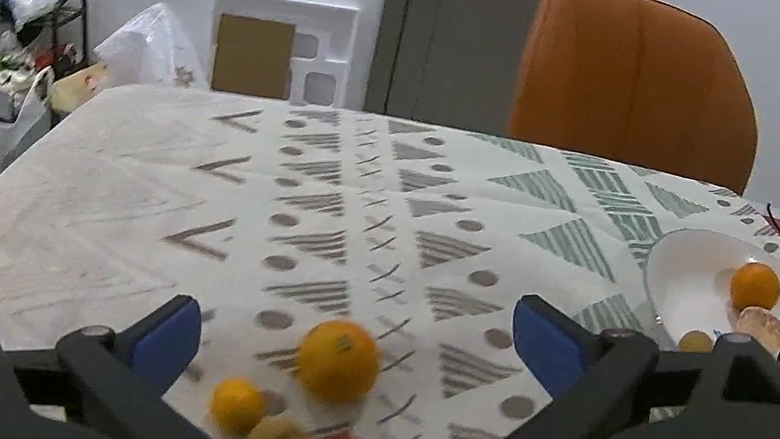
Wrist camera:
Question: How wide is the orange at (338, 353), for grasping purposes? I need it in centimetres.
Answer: approx. 3.7 cm

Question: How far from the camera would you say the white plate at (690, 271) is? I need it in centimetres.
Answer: approx. 34.6 cm

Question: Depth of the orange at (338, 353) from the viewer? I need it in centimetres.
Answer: approx. 22.9 cm

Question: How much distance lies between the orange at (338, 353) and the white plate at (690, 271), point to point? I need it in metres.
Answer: approx. 0.281 m

